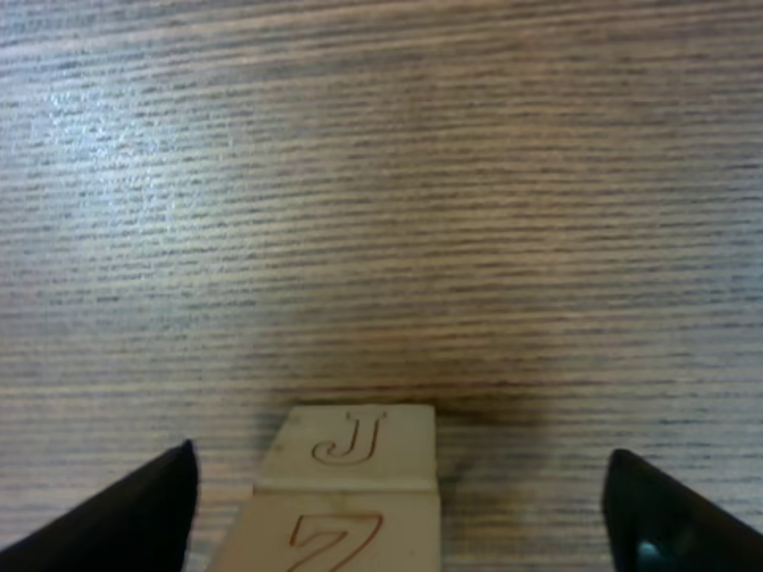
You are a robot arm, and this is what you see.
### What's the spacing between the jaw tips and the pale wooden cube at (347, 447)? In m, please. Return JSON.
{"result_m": 0.011}

